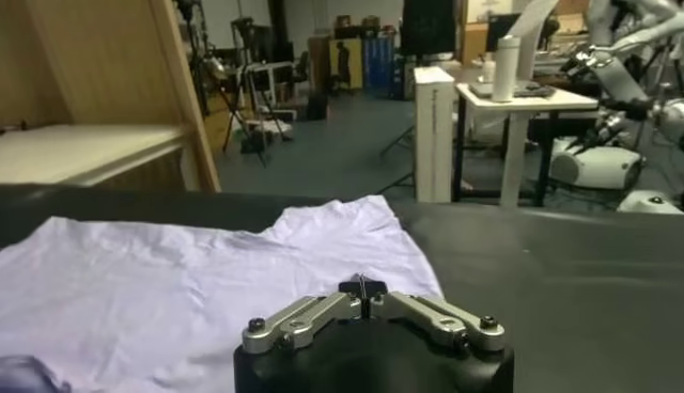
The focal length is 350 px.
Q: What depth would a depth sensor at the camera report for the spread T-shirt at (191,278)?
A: The range from the camera to the spread T-shirt at (191,278) is 38.3 centimeters.
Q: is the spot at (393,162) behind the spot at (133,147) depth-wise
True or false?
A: True
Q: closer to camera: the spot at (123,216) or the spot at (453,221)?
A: When the spot at (123,216) and the spot at (453,221) are compared by distance to the camera, the closer is the spot at (453,221).
